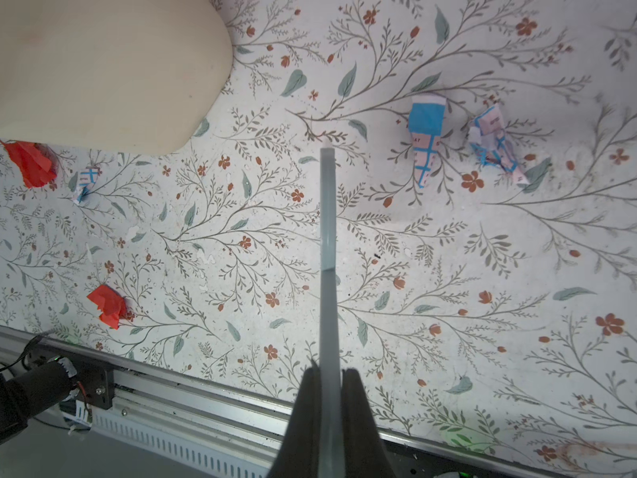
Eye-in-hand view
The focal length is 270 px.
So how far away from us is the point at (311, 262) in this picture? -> 309 millimetres
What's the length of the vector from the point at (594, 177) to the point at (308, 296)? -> 287 millimetres
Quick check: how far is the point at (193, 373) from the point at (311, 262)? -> 240 millimetres
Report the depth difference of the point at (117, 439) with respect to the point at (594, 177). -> 253 millimetres
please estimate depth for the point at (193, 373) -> 391 millimetres
